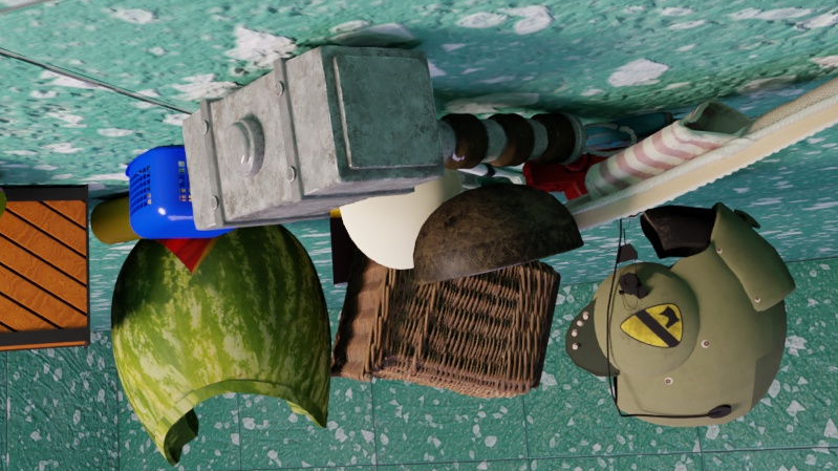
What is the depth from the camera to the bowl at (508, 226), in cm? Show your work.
Opposite edges: (413, 258), (574, 218)
Physical size parallel to the image plane ~ 11.7 cm
Size in pixels = sqrt((574 - 413)**2 + (258 - 218)**2) = 166 px
Focal length ~ 960 px
Depth = focal length * physical size / size in pixels = 960 * 11.7 / 166 = 67.7 cm
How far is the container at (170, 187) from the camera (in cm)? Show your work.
Opposite edges: (132, 229), (232, 229)
Physical size parallel to the image plane ~ 8.2 cm
Size in pixels = 232 - 132 = 100 px
Depth = focal length * physical size / size in pixels = 960 * 8.2 / 100 = 78.7 cm
